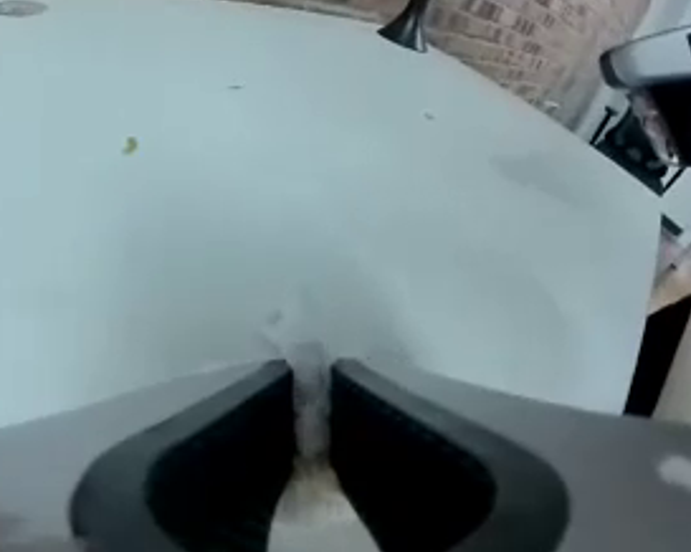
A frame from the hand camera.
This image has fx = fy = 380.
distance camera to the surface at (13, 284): 11.1 cm
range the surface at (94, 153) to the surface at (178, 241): 7.3 cm
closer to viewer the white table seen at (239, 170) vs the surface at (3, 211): The surface at (3, 211)
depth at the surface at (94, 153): 16.3 cm
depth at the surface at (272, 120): 24.7 cm
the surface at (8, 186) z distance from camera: 13.0 cm
